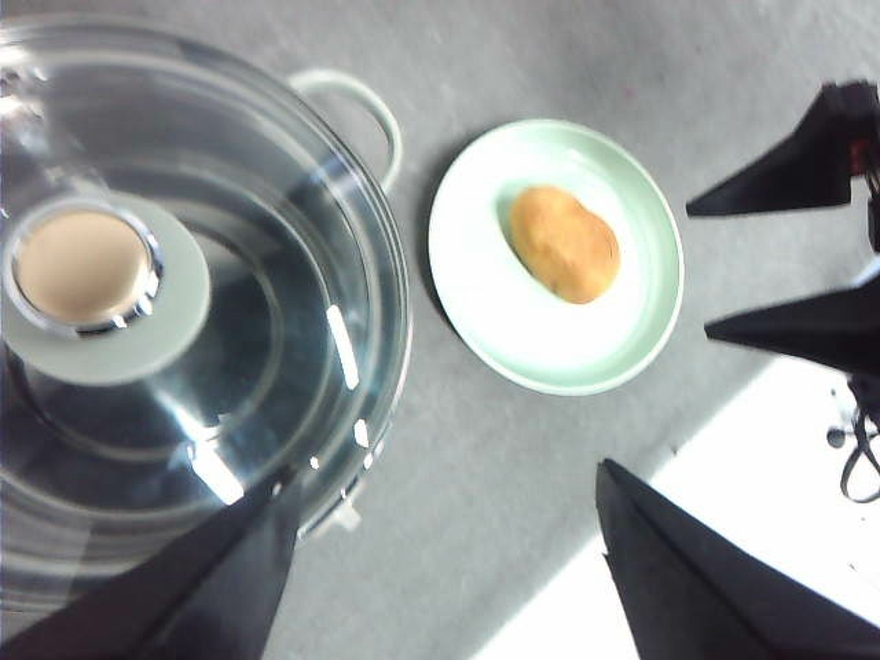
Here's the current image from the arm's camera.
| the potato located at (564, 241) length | 9 centimeters. |
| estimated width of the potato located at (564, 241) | 6 centimeters. |
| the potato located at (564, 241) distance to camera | 44 centimeters. |
